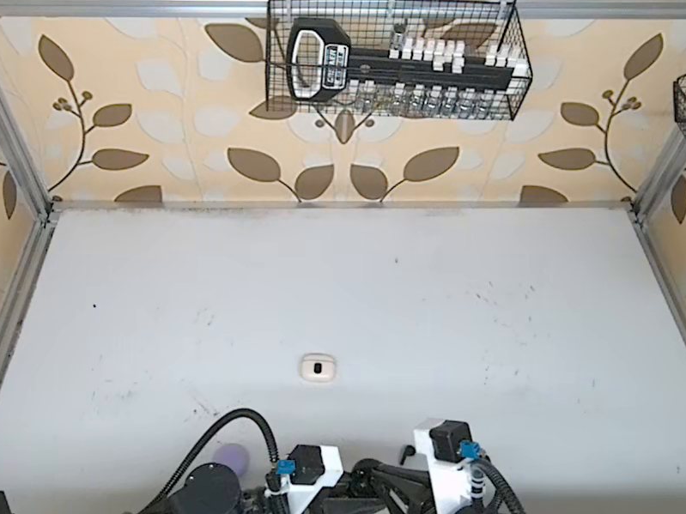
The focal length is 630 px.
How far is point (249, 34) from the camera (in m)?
0.985
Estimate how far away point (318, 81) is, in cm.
87.8
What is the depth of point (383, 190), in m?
1.238
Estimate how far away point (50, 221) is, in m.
1.238
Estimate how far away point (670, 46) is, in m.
1.001
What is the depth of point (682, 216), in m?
1.155
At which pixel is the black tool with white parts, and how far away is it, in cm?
(322, 66), 85.7 cm
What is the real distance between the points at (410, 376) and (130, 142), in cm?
65.0
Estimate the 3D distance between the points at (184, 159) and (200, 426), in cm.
61.0
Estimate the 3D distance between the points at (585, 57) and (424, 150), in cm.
30.0
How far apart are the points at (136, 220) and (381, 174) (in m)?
0.480
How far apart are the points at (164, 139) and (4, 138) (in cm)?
28.1
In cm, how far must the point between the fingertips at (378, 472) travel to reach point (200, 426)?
20.5
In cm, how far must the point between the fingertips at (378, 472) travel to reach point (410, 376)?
31.4
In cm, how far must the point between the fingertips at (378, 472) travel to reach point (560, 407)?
41.3
